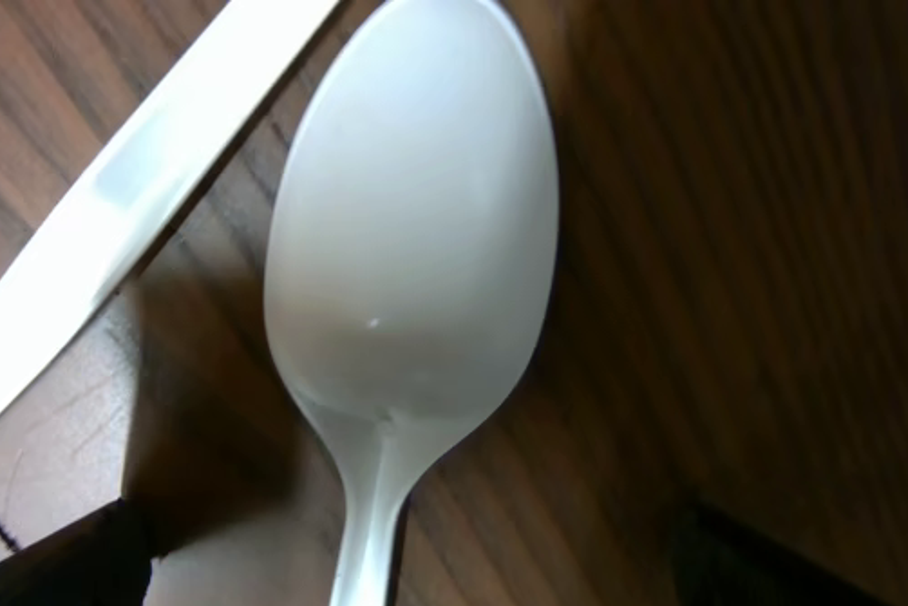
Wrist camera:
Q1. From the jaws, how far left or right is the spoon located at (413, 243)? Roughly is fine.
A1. right: 2 millimeters

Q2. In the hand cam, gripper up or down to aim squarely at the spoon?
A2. up

